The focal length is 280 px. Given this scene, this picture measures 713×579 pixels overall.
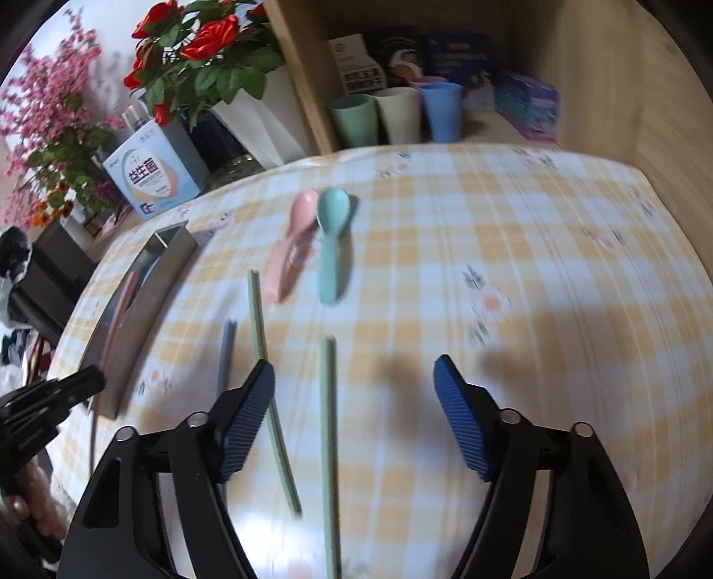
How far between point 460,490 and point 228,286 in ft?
0.903

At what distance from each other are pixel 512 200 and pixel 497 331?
16.5cm

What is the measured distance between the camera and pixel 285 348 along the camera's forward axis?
8.22 inches

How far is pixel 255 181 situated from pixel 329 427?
39.4cm

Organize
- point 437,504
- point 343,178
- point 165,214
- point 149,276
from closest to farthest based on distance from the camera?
point 437,504 < point 149,276 < point 343,178 < point 165,214

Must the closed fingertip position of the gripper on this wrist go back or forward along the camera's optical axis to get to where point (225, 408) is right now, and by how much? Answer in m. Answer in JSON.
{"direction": "back", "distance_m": 0.053}

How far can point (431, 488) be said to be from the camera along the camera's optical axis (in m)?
0.125

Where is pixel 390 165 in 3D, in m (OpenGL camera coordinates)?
(0.051, 0.172, -0.333)

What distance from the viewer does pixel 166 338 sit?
0.252 metres

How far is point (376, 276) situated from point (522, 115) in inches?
17.60

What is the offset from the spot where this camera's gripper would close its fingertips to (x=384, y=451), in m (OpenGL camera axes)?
(0.019, -0.057, -0.017)

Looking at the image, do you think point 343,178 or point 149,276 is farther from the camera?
point 343,178

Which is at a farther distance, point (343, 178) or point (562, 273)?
point (343, 178)

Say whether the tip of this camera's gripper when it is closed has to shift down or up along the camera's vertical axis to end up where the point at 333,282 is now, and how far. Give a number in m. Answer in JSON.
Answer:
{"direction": "up", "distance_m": 0.048}

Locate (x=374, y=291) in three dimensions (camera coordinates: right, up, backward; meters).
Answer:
(0.019, 0.004, -0.222)

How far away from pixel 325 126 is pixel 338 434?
379 millimetres

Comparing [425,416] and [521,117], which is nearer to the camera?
[425,416]

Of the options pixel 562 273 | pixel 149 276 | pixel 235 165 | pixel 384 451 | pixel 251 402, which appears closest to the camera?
pixel 251 402

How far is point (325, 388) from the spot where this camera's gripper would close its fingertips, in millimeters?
62

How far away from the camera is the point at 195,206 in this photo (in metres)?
0.449

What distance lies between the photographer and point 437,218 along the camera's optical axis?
0.257 meters

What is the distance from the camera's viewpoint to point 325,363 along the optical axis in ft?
0.632

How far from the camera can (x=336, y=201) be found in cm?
28.8

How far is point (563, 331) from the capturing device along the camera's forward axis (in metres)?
0.156

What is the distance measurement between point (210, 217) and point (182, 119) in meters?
0.350

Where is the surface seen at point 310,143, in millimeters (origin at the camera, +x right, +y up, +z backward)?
(-67, 249, -400)

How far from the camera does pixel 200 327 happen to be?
24.8 cm
